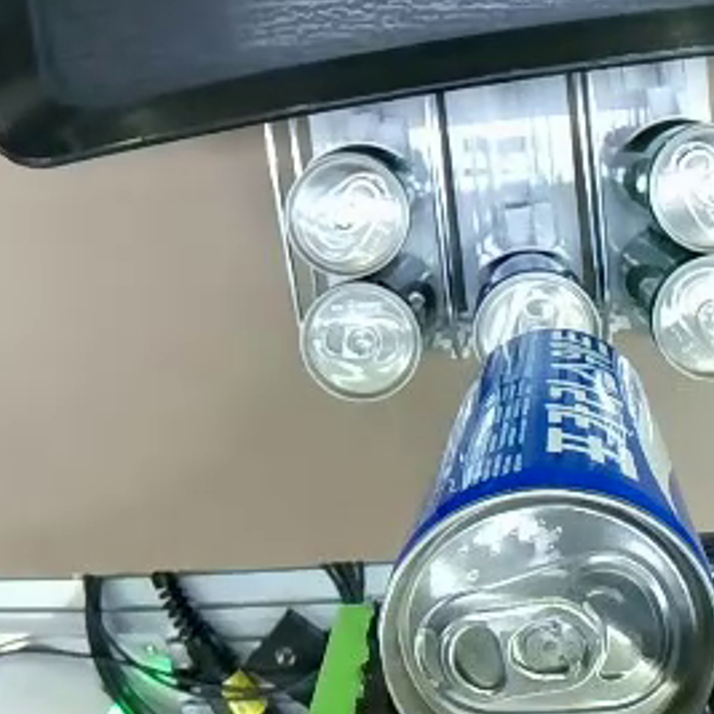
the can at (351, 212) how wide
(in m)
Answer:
Around 0.05m across.
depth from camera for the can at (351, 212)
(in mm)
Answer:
Somewhere near 393mm.
